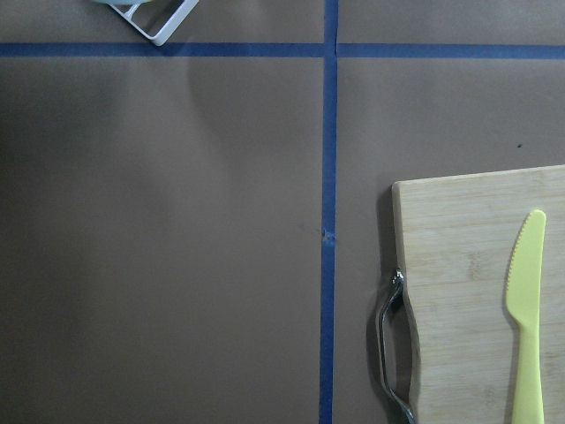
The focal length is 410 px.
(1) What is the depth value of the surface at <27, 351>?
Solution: 0.30 metres
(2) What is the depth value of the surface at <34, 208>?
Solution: 0.29 metres
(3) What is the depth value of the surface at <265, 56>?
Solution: 0.29 metres
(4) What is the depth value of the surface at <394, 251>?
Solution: 0.29 metres
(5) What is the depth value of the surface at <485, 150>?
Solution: 0.29 metres
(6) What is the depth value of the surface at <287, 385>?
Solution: 0.30 metres
